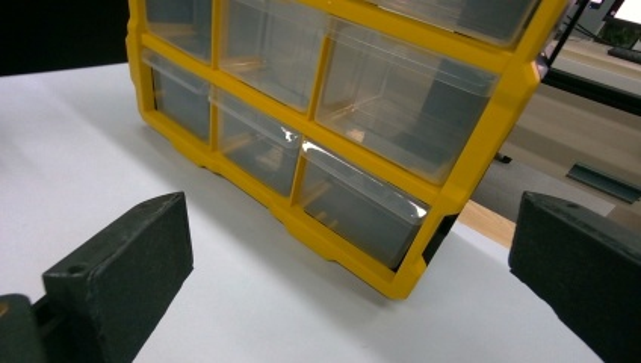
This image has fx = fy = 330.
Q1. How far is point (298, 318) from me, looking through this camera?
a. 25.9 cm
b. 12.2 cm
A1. a. 25.9 cm

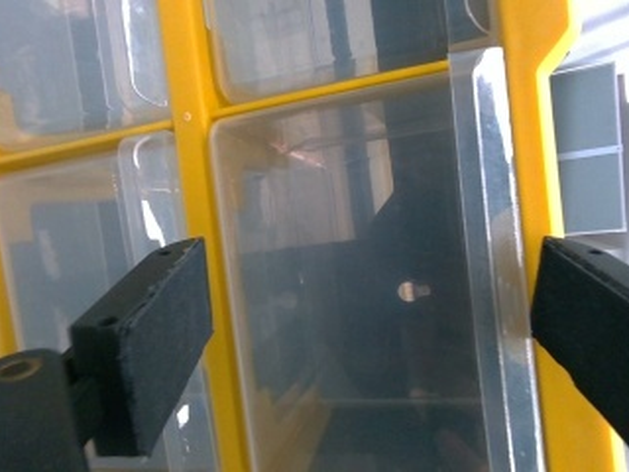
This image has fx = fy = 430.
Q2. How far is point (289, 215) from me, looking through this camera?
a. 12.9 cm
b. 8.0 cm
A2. a. 12.9 cm

